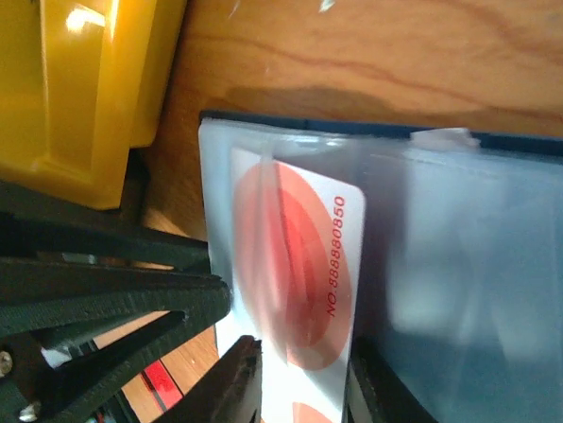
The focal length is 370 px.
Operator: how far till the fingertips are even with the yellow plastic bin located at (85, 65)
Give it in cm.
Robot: 4.7 centimetres
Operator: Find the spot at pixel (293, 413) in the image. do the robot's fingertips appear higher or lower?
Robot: higher
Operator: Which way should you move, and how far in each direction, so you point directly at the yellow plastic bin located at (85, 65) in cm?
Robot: 6.6 centimetres left; 6.5 centimetres up
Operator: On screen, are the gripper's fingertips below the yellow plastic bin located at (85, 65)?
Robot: yes
